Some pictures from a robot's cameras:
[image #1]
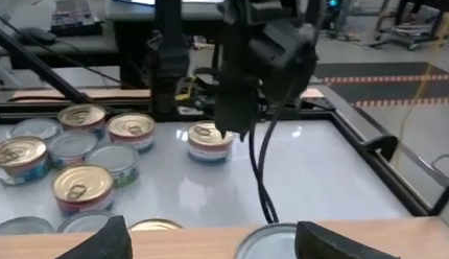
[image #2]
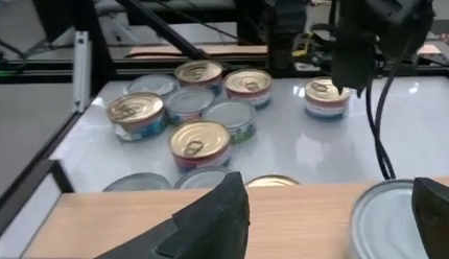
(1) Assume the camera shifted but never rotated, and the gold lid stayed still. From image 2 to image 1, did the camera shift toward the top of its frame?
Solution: Yes
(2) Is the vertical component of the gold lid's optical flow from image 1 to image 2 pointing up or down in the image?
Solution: Up
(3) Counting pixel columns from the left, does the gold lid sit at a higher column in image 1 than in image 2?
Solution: No
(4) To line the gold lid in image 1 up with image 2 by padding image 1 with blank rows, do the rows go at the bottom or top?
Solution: Bottom
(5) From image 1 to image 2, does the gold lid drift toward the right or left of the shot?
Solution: Right
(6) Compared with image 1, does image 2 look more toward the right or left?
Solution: Left
